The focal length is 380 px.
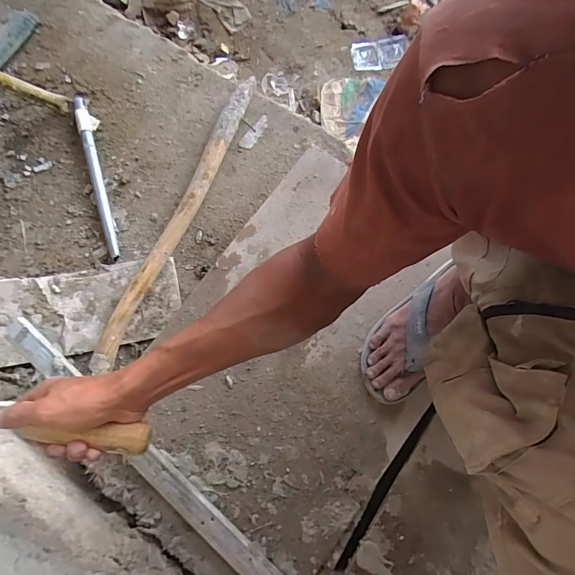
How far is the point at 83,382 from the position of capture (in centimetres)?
38.7

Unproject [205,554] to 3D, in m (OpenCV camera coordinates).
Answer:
(-0.119, 0.390, 0.559)

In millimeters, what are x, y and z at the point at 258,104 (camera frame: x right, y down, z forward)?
(-60, -373, 781)

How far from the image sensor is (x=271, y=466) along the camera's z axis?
586mm

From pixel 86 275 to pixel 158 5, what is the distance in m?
0.840

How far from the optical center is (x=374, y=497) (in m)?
0.580

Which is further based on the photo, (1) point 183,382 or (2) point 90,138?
(2) point 90,138

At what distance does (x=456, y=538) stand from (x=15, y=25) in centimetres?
124.5

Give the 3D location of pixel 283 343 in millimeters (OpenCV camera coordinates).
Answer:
(-4, 61, 418)

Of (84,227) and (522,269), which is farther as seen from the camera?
(84,227)

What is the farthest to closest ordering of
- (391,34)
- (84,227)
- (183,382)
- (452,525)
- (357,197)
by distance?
(391,34), (84,227), (452,525), (183,382), (357,197)

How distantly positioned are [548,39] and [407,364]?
0.479 m

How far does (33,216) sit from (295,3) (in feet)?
2.934

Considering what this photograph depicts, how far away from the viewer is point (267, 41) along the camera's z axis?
1047 mm

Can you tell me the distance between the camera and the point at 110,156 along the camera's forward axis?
2.494 ft

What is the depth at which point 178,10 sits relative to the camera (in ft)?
3.516

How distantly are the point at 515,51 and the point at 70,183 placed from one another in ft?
2.600

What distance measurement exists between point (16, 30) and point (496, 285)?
101.7 cm

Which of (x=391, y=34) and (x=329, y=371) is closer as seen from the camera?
(x=329, y=371)

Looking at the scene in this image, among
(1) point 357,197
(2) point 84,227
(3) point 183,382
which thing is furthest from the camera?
(2) point 84,227

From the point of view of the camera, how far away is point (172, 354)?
1.300ft

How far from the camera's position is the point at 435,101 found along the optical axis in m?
0.185

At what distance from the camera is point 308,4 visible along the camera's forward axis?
1073 millimetres
